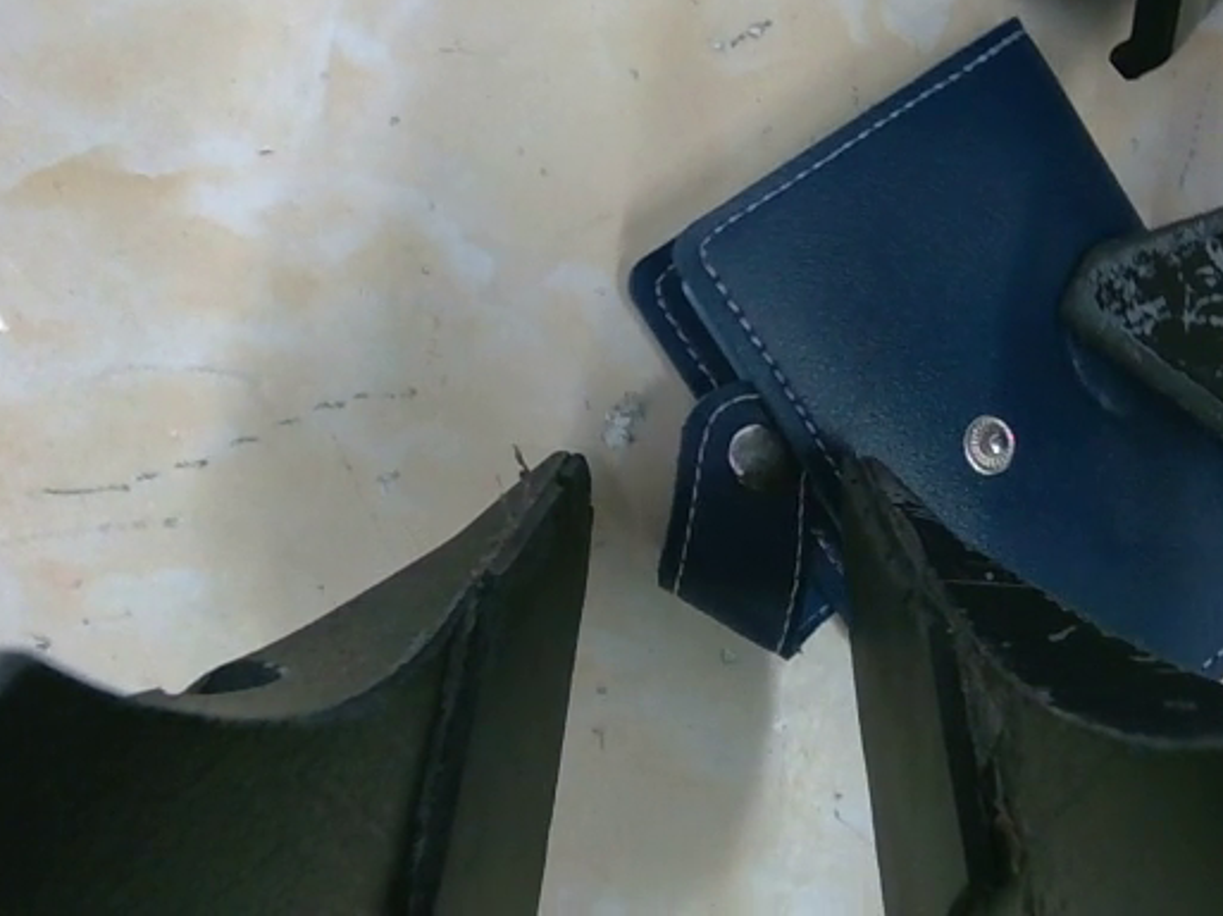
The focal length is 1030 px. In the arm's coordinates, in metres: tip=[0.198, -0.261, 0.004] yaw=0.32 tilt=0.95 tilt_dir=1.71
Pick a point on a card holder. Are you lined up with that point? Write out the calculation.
Card holder: pixel (964, 344)
Where the gripper would land if lowered straight down: (704, 477)
Error right in the picture ≈ 0.037 m
Error up in the picture ≈ 0.019 m
Picture right, in the arm's axes = (cos(yaw), sin(yaw)) = (cos(0.32), sin(0.32)) = (0.949, 0.315)
Picture up, in the arm's axes = (-sin(yaw), cos(yaw)) = (-0.315, 0.949)
Move = error right × picture right + error up × picture up = 0.037 × (0.949, 0.315) + 0.019 × (-0.315, 0.949) = (0.029, 0.030) m
Target = tip + move = (0.198, -0.261) + (0.029, 0.030) = (0.227, -0.231) m
Distance to move = √(0.029² + 0.030²) = 0.042 m
Lined up (within 0.02 m)? 0.042 ≥ 0.02, so no
